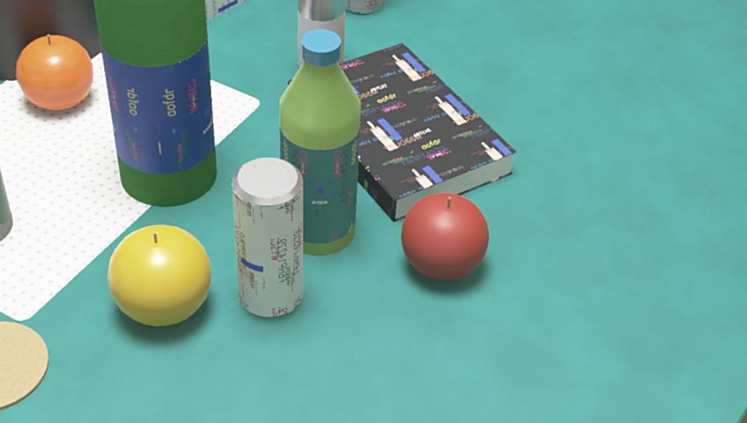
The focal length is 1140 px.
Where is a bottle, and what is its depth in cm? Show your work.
Position in the image: (322, 143)
Edge pixels: (280, 142), (358, 142)
Size in pixels = 358 − 280 = 78 px
Physical size ≈ 6.3 cm
Depth = focal length × physical size ÷ size in pixels = 1140 × 6.3 ÷ 78 = 92.1 cm
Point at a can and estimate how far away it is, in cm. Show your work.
Position in the image: (269, 236)
Edge pixels: (235, 237), (302, 237)
Size in pixels = 302 − 235 = 67 px
Physical size ≈ 5.1 cm
Depth = focal length × physical size ÷ size in pixels = 1140 × 5.1 ÷ 67 = 86.8 cm
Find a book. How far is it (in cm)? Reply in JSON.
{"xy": [418, 133], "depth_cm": 106.3}
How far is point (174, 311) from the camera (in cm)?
88.2
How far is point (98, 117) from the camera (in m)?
1.102
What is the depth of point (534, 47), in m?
1.218
